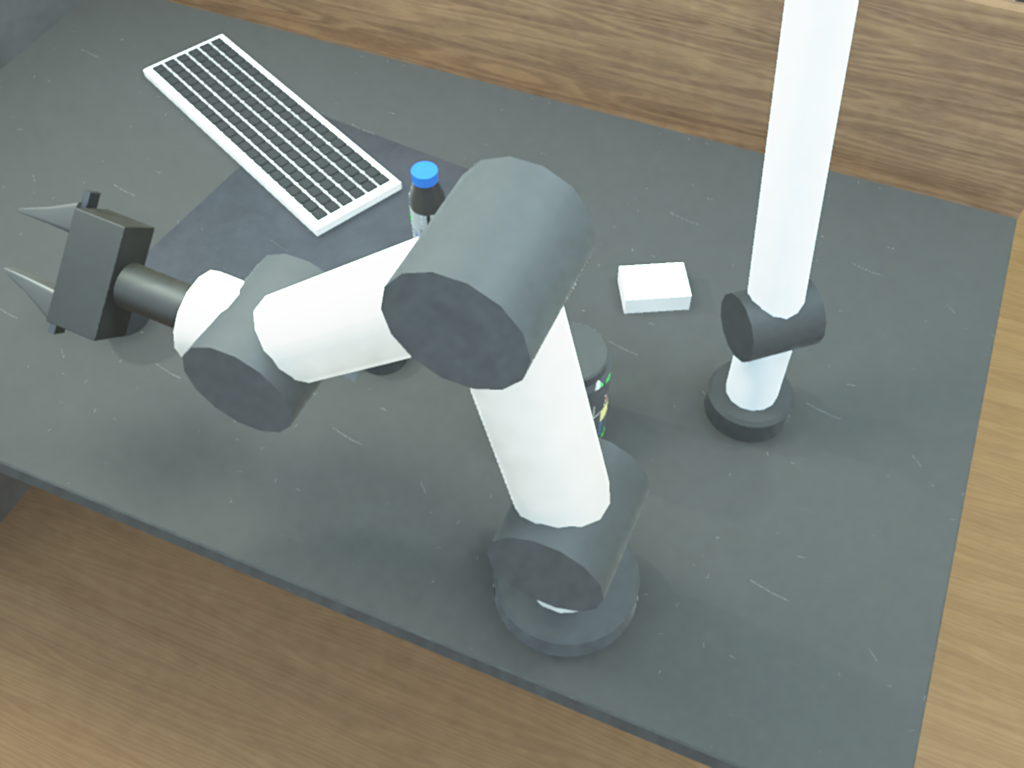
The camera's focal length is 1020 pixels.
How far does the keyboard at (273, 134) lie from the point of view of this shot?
1.351 m.
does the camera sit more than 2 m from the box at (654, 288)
No
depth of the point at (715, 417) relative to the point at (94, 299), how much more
0.196 m more distance.
